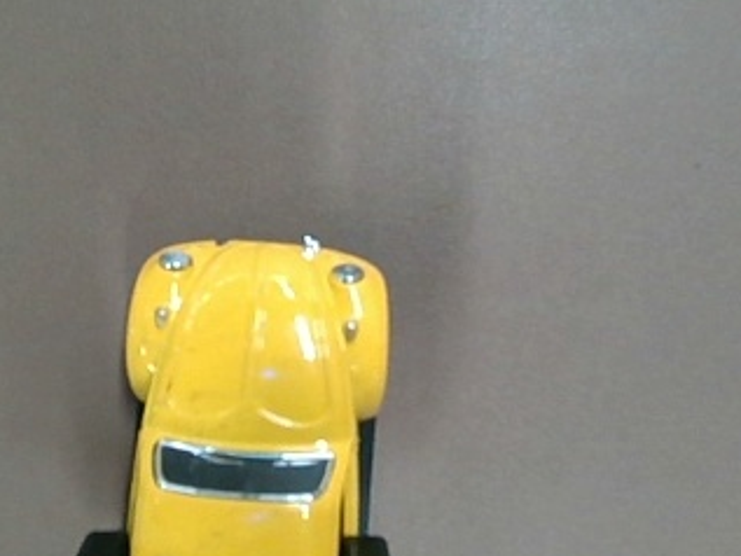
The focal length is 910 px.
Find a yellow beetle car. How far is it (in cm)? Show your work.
Pixel: (255, 349)
Opposite edges: (130, 518), (364, 526)
Size in pixels = √((364 − 130)² + (526 − 518)²) = 234 px
Real size ≈ 3.8 cm
Depth = focal length × real size / size in pixels = 910 × 3.8 / 234 = 14.8 cm
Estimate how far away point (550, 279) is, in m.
0.180
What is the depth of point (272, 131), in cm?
17.8
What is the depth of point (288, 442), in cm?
14.2
